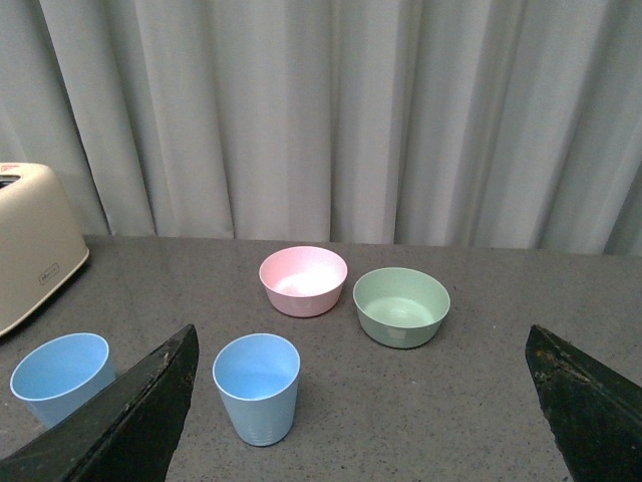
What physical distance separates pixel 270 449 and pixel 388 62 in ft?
1.62

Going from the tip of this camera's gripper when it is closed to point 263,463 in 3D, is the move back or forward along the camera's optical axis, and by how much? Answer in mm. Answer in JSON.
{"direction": "forward", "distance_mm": 256}

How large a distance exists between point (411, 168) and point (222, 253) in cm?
34.7

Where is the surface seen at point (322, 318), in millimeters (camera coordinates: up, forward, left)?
(-96, 527, -1)

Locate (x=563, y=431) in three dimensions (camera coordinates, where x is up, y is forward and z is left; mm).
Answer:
(-40, 86, -52)

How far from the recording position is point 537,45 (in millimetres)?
558

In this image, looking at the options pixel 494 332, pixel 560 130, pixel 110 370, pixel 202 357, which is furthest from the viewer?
pixel 560 130

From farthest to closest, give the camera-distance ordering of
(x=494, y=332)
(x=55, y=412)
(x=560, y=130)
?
(x=560, y=130) → (x=494, y=332) → (x=55, y=412)

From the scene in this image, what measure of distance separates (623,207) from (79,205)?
91.8cm

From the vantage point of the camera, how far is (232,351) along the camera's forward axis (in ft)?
1.24

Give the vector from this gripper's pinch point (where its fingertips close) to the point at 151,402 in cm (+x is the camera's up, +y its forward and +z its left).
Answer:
(-0.8, -2.4, 4.0)

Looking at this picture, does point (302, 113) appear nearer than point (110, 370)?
No

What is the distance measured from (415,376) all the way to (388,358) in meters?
0.04

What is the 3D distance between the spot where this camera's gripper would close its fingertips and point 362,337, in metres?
0.41

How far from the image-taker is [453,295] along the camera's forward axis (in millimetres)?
568

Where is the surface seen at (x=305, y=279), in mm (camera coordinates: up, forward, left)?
(-50, 591, 24)

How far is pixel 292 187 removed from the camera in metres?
0.64

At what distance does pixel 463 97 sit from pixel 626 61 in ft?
0.73

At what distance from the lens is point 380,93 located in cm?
57.0

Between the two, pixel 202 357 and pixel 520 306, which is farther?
pixel 520 306

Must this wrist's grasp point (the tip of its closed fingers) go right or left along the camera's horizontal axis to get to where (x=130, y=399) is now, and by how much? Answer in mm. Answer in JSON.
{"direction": "left", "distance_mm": 42}

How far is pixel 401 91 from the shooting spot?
0.57 meters

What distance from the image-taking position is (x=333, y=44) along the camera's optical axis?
1.852 feet

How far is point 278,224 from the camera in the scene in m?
0.69

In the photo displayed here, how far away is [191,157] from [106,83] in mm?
150

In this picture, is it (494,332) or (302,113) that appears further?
(302,113)

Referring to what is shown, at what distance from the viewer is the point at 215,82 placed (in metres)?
0.59
